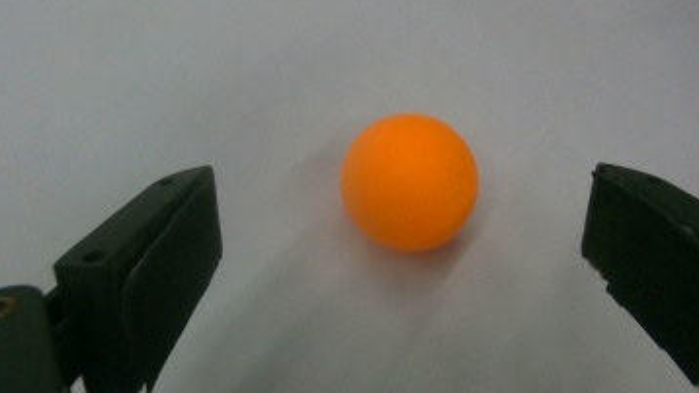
Do you know how wide the ball is (cm)? No need to be exact.
4 cm.
